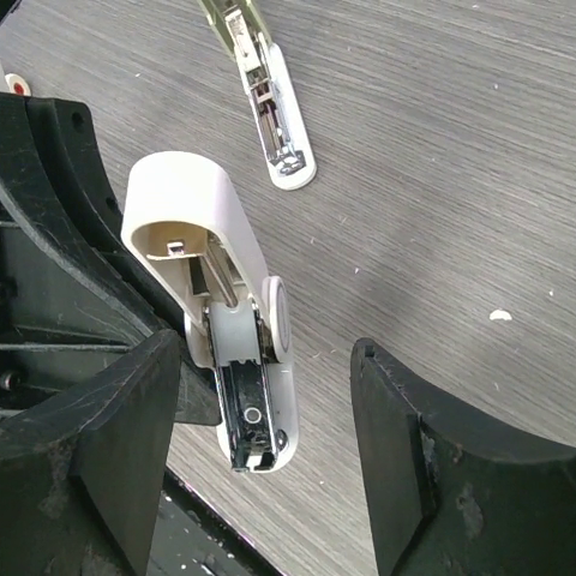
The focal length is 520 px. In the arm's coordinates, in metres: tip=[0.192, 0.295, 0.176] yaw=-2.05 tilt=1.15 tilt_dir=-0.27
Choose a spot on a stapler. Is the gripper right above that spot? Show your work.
Stapler: pixel (265, 101)
Spot straight below the gripper: (262, 348)
Gap right in the image ≈ -0.059 m
Gap up in the image ≈ 0.168 m
Image right, in the arm's axes = (cos(yaw), sin(yaw)) = (cos(-2.05), sin(-2.05)) = (-0.461, -0.887)
Image up, in the arm's axes = (-sin(yaw), cos(yaw)) = (0.887, -0.461)
Move = gap right × image right + gap up × image up = -0.059 × (-0.461, -0.887) + 0.168 × (0.887, -0.461) = (0.176, -0.025) m
New position = tip + move = (0.192, 0.295) + (0.176, -0.025) = (0.368, 0.270) m
Distance to move = √(0.176² + (-0.025)²) = 0.178 m
Lined up (within 0.02 m)? 0.178 ≥ 0.02, so no
